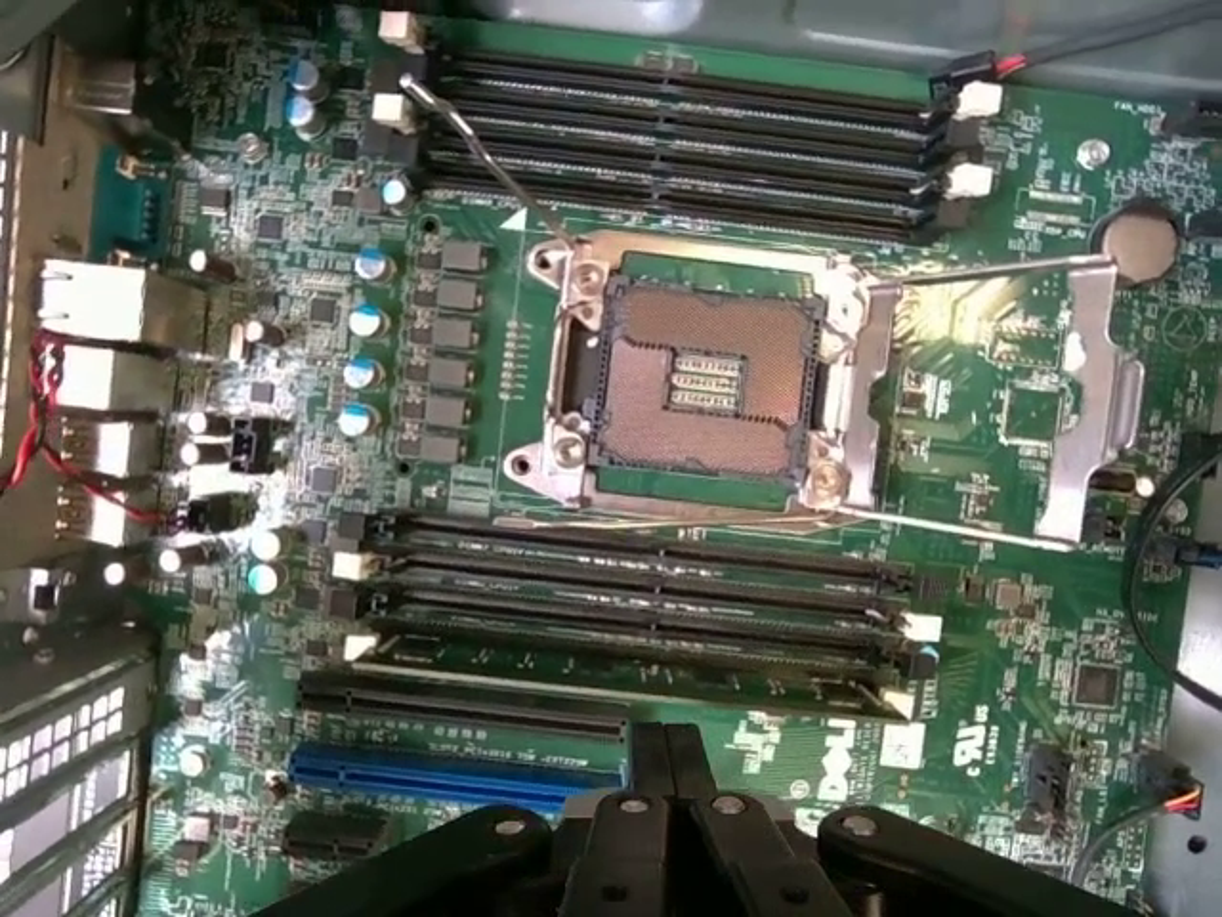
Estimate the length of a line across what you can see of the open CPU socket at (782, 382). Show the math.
True size ≈ 13.3 cm
Opposite edges: (551, 366), (1138, 407)
Size in pixels = sqrt((1138 - 551)^2 + (407 - 366)^2) = 588 px
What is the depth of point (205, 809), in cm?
21.2
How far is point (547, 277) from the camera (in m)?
0.205
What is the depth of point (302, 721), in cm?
21.1
